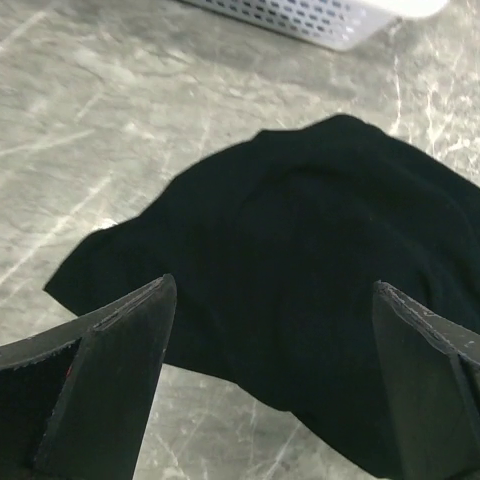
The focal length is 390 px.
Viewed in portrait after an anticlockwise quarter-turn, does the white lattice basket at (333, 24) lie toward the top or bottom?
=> top
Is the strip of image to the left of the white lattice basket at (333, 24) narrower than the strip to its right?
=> no
